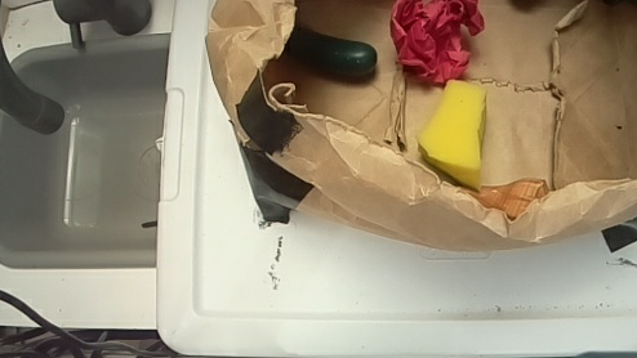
The true length of the sponge, not its pixel size, is 6.0 centimetres.
The range from the camera to the shell is 26.7 centimetres.
As the crow flies, the sponge at [458, 133] to the grey sink at [68, 174] is 29.4 centimetres.
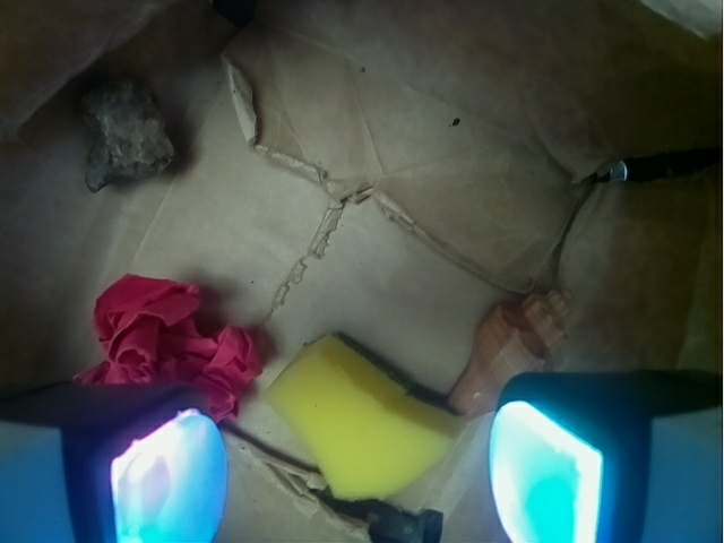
The range from the camera to the yellow sponge is 12.0 centimetres.
As the crow flies, the shell at [509, 345] to the yellow sponge at [362, 424] is 5.8 centimetres.
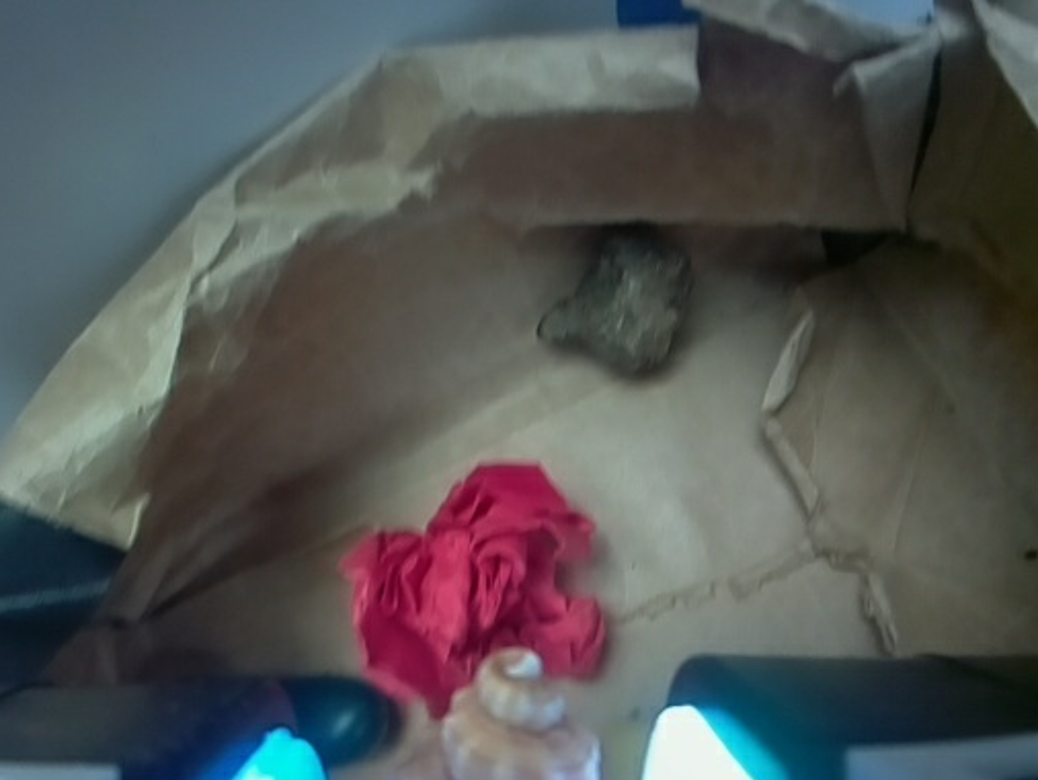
The range from the camera to the rough brown rock is 17.2 centimetres.
